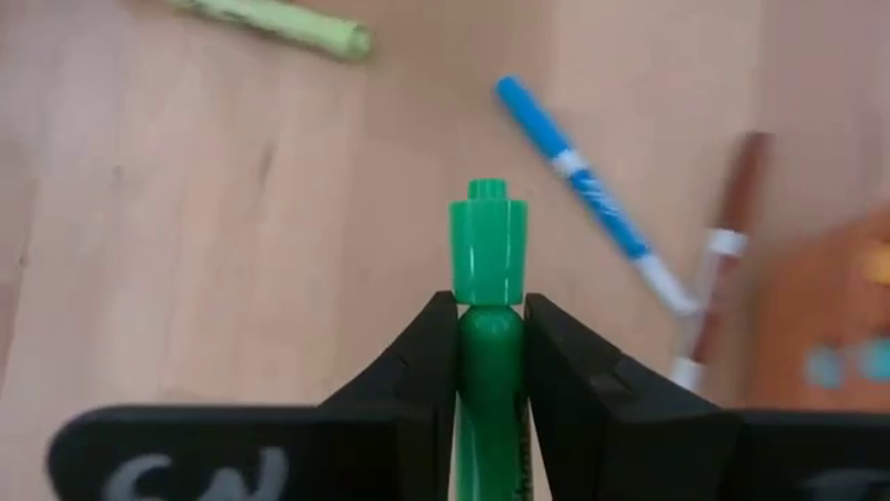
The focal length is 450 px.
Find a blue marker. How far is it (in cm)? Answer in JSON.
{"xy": [538, 125], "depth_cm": 21.6}
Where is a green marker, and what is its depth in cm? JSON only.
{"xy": [490, 215], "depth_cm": 9.9}
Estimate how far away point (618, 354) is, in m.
0.076
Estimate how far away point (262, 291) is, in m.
0.233
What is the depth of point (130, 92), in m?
0.255
